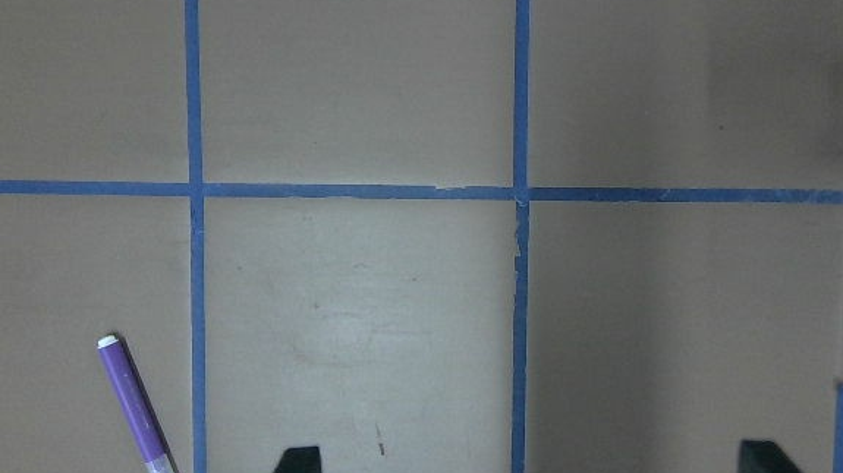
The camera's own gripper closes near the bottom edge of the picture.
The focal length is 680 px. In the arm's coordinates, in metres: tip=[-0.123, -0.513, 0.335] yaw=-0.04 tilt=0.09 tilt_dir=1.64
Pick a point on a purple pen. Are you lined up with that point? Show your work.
Purple pen: at (112, 352)
Where the gripper would land: (498, 279)
Offset right in the picture ≈ -0.289 m
Offset up in the picture ≈ -0.049 m
Picture right, in the arm's axes = (cos(yaw), sin(yaw)) = (cos(-0.04), sin(-0.04)) = (0.999, -0.040)
Picture up, in the arm's axes = (-sin(yaw), cos(yaw)) = (0.040, 0.999)
Move = offset right × picture right + offset up × picture up = -0.289 × (0.999, -0.040) + (-0.049) × (0.040, 0.999) = (-0.291, -0.037) m
New position = tip + move = (-0.123, -0.513) + (-0.291, -0.037) = (-0.414, -0.550) m
Distance to move = √((-0.291)² + (-0.037)²) = 0.293 m
Lined up (within 0.02 m)? 0.293 ≥ 0.02, so no
